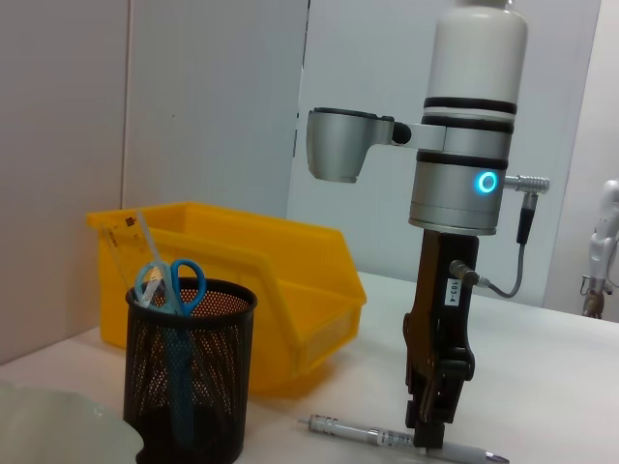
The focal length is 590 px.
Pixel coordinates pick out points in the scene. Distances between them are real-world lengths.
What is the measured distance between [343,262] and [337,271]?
0.011 metres

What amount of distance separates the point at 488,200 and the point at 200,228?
1.141 feet

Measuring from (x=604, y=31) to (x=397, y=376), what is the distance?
2.070 metres

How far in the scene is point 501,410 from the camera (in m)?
0.496

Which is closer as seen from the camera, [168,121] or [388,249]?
[168,121]

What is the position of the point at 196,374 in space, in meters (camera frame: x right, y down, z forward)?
(-0.064, 0.085, 0.355)

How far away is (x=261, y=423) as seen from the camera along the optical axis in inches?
17.11

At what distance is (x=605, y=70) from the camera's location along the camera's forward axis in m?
2.149

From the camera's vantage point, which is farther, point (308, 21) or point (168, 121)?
point (308, 21)

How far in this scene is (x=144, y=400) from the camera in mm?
360

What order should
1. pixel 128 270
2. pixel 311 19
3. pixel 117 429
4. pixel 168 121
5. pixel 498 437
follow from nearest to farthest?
pixel 117 429
pixel 498 437
pixel 128 270
pixel 168 121
pixel 311 19

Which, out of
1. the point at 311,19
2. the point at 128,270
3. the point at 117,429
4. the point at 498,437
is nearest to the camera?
the point at 117,429

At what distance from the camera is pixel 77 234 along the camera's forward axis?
54.0cm

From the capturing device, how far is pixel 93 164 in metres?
0.543

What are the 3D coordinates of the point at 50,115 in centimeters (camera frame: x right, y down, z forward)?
(-20.8, -9.8, 49.0)

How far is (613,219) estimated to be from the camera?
2.201m

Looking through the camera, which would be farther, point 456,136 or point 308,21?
point 308,21

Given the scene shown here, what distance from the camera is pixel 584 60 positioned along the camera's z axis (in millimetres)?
765

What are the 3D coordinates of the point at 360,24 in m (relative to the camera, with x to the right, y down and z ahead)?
(0.084, -0.308, 0.869)

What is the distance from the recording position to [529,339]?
0.676 metres

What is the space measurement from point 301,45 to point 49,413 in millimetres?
696

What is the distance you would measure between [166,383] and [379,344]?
0.308 meters

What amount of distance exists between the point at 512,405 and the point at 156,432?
30.6 centimetres
